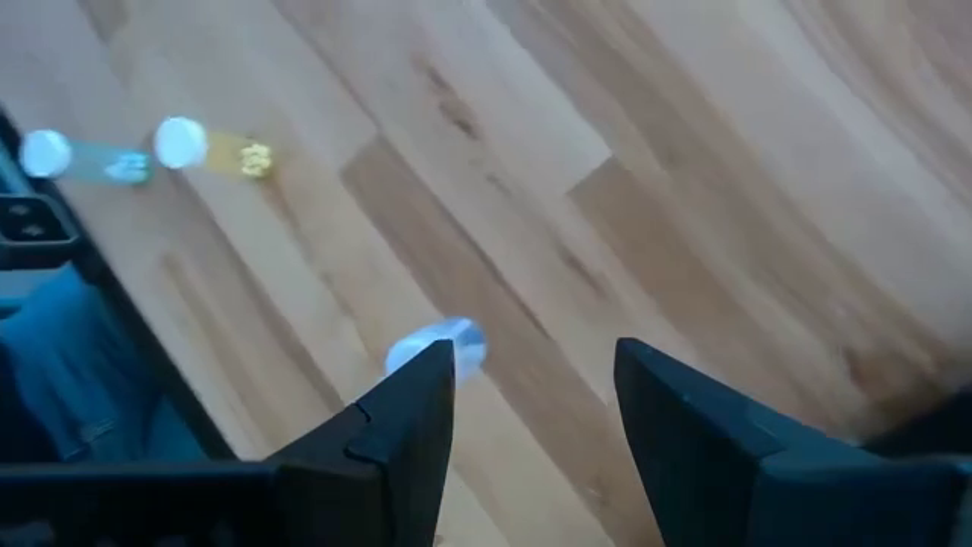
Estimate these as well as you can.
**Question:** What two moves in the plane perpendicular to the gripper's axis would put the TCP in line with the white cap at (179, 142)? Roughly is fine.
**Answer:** In the tool frame, pointing the fingers straight at the white cap at (179, 142) calls for a shift of 0.18 metres to the left and 0.03 metres up.

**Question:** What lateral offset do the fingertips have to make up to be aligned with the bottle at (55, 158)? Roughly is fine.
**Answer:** For the bottle at (55, 158): 0.27 metres to the left.

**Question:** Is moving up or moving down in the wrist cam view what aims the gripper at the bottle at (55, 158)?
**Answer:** Up, in its own frame.

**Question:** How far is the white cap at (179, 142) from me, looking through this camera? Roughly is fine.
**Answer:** Close to 0.26 metres.

